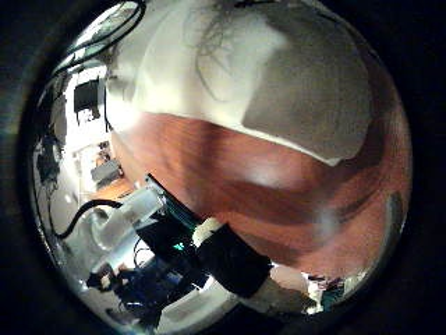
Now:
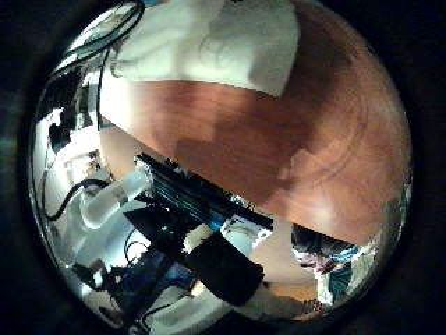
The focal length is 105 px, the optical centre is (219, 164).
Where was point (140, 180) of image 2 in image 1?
[152, 202]
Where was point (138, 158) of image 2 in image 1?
[150, 178]
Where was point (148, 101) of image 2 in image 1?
[157, 139]
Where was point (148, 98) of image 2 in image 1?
[157, 135]
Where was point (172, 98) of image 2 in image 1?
[192, 153]
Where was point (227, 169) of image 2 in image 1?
[254, 240]
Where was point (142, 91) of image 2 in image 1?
[149, 121]
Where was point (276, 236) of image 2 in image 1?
hidden
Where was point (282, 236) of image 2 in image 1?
hidden
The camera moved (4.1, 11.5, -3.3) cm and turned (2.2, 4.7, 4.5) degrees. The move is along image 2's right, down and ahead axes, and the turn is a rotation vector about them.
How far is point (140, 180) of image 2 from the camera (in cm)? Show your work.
In image 1: (152, 202)
Lens distortion: too large to triangulate
Depth ~ 35.8 cm
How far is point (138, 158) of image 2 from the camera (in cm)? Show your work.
In image 1: (150, 178)
Lens distortion: too large to triangulate
Depth ~ 37.6 cm
